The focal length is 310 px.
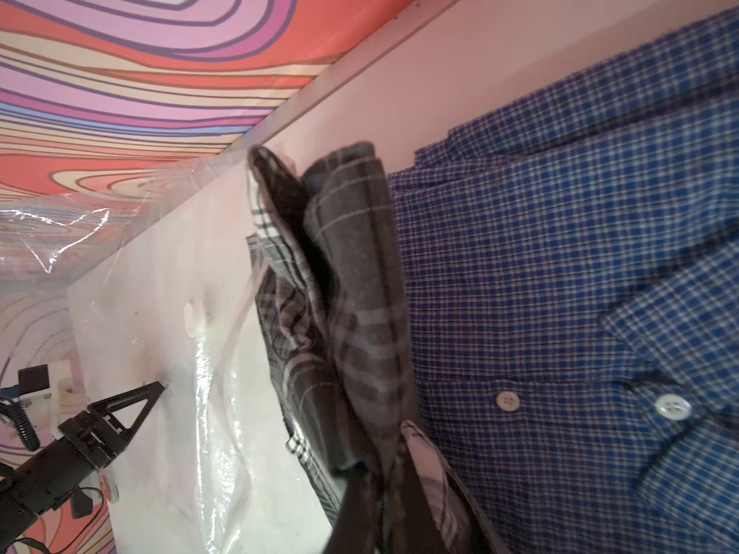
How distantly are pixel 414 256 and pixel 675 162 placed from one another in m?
0.132

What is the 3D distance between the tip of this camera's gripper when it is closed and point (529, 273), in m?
0.119

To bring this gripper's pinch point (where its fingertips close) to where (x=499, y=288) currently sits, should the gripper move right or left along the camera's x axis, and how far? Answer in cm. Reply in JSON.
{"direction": "right", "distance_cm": 6.9}

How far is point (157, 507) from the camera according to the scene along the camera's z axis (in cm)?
52.0

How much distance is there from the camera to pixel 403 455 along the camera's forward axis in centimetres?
8.0

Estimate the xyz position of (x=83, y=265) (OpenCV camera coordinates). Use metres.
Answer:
(-0.535, -0.020, 0.611)

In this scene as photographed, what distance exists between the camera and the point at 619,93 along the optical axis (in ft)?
0.444

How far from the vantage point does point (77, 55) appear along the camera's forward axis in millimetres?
244

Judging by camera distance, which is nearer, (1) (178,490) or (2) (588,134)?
(2) (588,134)

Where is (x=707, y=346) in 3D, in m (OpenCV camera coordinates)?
(0.147, 0.028, 0.127)

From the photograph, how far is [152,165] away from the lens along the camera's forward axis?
0.398 metres

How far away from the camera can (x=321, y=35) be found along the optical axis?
0.267m

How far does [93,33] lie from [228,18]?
93 mm

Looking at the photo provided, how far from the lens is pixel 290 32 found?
0.851ft

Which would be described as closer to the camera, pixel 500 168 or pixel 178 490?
pixel 500 168

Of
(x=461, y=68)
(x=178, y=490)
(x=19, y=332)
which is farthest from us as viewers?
(x=19, y=332)

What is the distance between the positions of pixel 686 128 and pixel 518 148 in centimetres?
6.7

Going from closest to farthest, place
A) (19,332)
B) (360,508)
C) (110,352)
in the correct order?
(360,508)
(110,352)
(19,332)

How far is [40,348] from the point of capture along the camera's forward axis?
682 mm

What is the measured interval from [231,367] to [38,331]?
1.987 feet

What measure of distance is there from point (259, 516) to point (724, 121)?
491 mm

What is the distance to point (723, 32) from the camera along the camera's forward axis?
4.56 inches

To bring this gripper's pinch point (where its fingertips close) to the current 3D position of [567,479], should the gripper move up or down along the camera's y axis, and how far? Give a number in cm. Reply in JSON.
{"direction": "down", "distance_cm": 5.3}

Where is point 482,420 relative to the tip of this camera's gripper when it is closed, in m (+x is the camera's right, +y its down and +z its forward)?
(0.064, 0.031, 0.091)

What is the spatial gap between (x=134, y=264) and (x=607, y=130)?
614mm

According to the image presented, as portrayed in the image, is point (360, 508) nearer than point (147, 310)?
Yes

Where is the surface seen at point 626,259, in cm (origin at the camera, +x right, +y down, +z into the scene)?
(12.2, -0.8, 14.1)
